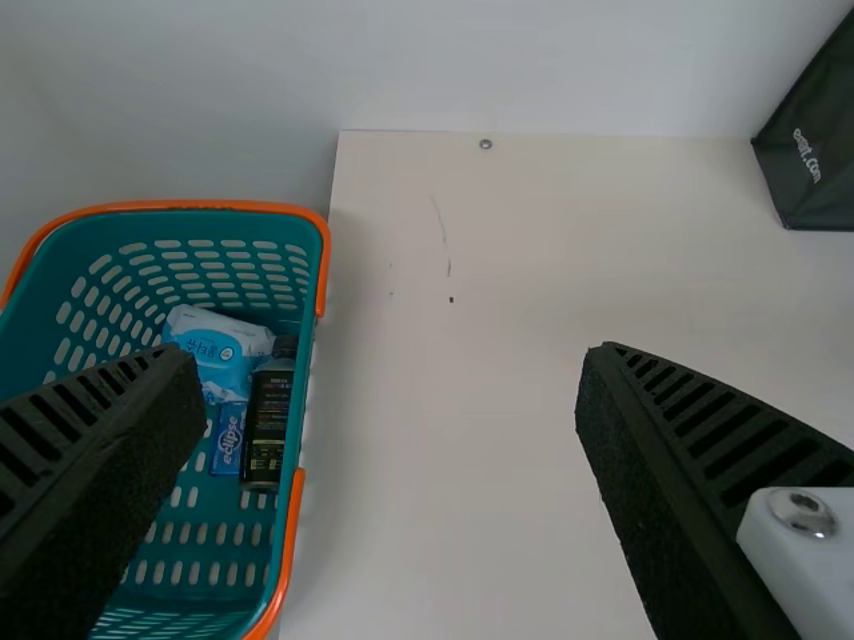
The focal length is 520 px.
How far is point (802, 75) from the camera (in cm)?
52.8
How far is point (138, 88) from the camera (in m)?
0.552
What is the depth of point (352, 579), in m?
0.395
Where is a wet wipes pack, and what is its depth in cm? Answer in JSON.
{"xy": [227, 346], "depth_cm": 58.1}
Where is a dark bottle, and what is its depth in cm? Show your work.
Location: (268, 407)
Opposite edges: (257, 489), (278, 337)
Span in pixels = √((278 - 257)² + (489 - 337)²) = 153 px
Actual span ≈ 17.0 cm
Distance from the camera = focal length · actual span / span in pixels = 520 · 17.0 / 153 = 57.8 cm
